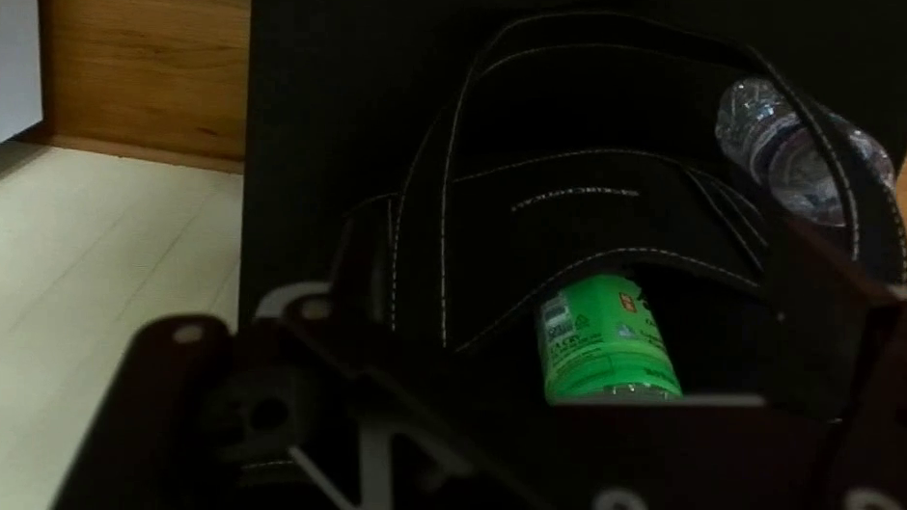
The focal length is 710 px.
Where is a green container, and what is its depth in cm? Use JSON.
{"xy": [602, 336], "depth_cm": 35.7}
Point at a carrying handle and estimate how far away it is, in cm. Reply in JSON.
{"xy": [617, 29], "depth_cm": 52.4}
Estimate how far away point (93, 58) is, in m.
1.046
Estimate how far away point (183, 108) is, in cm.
107.0
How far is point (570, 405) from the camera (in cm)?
8.8
